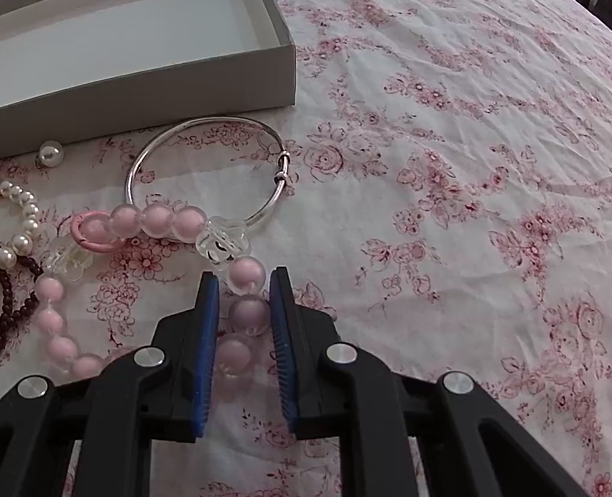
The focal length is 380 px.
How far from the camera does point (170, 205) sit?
0.15 meters

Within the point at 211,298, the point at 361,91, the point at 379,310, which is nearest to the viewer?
the point at 211,298

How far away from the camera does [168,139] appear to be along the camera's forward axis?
16.9cm

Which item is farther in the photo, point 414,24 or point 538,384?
point 414,24

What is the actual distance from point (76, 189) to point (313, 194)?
0.11 metres

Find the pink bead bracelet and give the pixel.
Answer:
(146,221)

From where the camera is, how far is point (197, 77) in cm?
15.1

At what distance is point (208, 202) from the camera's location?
15.2 cm

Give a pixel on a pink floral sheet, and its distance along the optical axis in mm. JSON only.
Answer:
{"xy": [494, 187], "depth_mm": 160}

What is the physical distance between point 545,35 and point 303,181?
0.28m

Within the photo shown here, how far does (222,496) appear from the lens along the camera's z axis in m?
0.10

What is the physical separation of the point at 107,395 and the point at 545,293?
152mm

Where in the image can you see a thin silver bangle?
(211, 171)

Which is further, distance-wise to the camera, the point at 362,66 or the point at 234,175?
the point at 362,66

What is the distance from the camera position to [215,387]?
115mm

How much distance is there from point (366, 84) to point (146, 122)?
0.386 feet

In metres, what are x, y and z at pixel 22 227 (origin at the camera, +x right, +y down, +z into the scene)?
(-0.124, -0.004, 0.136)

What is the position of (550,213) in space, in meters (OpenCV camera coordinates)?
(0.116, -0.011, 0.154)

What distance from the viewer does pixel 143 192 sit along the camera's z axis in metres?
0.15

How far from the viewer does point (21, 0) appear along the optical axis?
22.7cm
